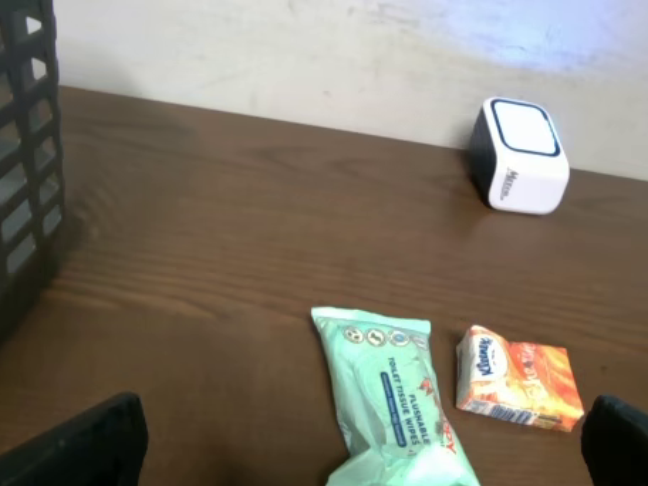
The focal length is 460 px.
Query: How wide does the orange packet at <517, 384> measure? Measure in meters. Reply in plain English.
Result: Best guess: 0.053 meters.
Query: Need to know how long the orange packet at <517, 384> is before moving on. Measure in meters. Reply in plain English.
Result: Around 0.076 meters long.
Query: In the actual world, the orange packet at <517, 384> is how far from the wipes packet at <407, 463>? Measure in meters. Reply in plain English.
Result: Approximately 0.096 meters.
Query: Work out whether the orange packet at <517, 384> or the wipes packet at <407, 463> is the more distant one. Reply in plain English.
Result: The orange packet is deeper.
